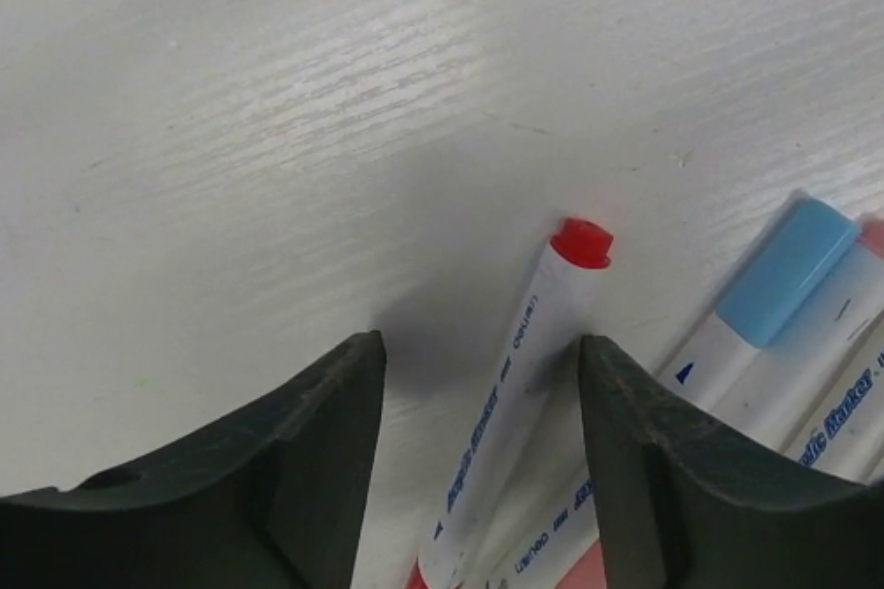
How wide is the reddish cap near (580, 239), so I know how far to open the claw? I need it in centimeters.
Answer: It measures about 1.2 cm.
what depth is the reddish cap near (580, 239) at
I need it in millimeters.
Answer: Roughly 140 mm from the viewpoint.
